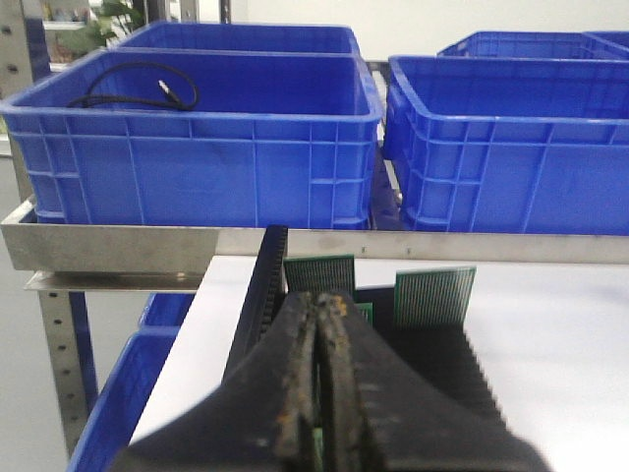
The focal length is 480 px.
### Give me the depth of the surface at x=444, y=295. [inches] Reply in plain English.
The distance from the camera to the surface at x=444, y=295 is 15.4 inches.

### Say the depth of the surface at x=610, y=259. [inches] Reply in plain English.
The z-distance from the camera to the surface at x=610, y=259 is 23.8 inches.

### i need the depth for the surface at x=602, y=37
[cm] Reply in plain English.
The depth of the surface at x=602, y=37 is 107.3 centimeters.

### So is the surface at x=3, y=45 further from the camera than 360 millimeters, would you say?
yep

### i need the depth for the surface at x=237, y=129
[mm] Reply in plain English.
The surface at x=237, y=129 lies at roughly 534 millimeters from the camera.

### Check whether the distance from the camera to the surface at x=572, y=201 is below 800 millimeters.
yep

